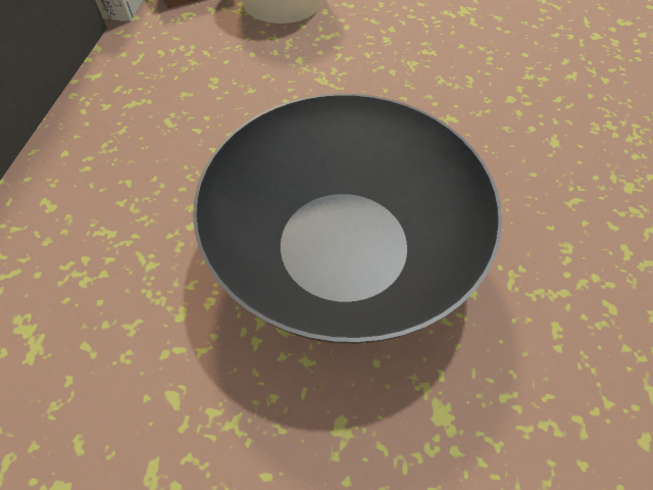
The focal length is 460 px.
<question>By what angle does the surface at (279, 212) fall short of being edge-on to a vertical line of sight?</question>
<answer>roughly 52 degrees</answer>
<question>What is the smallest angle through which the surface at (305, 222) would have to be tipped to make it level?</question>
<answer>roughly 0 degrees</answer>
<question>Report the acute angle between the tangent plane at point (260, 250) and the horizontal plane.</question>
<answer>roughly 40 degrees</answer>
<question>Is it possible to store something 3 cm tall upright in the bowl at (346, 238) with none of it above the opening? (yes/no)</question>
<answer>yes</answer>
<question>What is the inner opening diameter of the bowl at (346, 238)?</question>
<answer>roughly 18 cm</answer>
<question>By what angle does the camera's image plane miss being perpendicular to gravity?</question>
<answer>roughly 32 degrees</answer>
